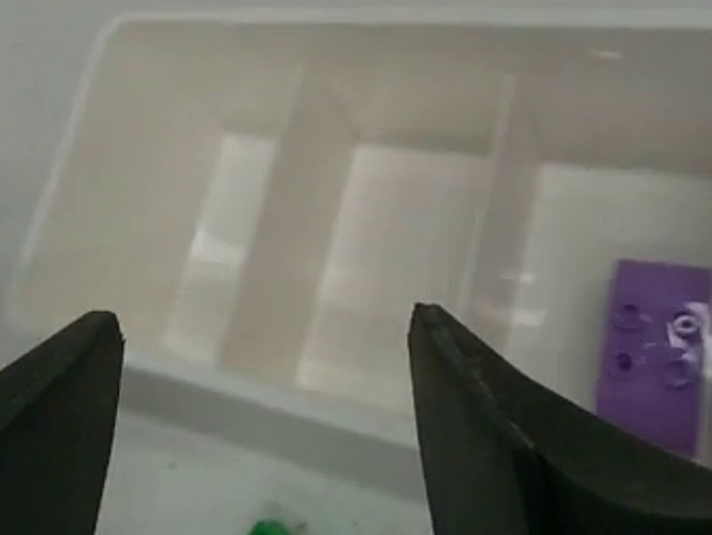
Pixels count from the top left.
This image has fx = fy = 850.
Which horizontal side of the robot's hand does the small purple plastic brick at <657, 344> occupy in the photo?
right
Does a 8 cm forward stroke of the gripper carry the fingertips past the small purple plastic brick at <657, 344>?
yes
